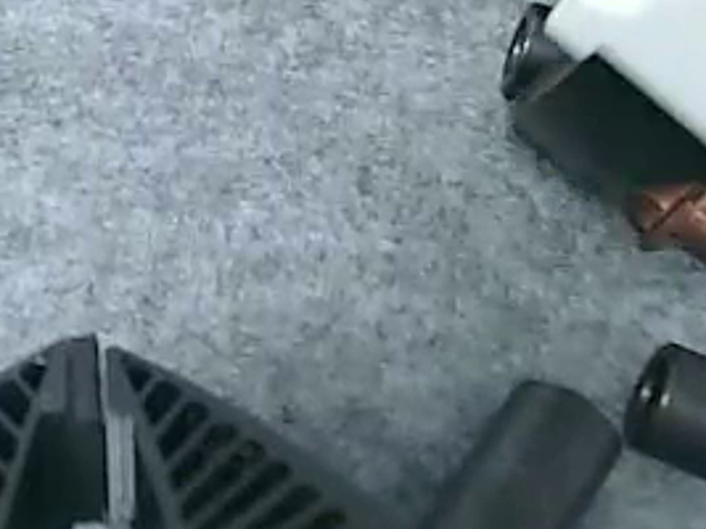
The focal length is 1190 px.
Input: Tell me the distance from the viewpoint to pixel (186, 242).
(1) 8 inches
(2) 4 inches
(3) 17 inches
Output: 1
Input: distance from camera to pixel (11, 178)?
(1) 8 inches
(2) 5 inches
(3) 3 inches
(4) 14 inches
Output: 1
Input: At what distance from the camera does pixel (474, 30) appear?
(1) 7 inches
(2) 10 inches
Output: 2
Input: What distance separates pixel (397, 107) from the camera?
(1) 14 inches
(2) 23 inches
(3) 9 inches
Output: 3
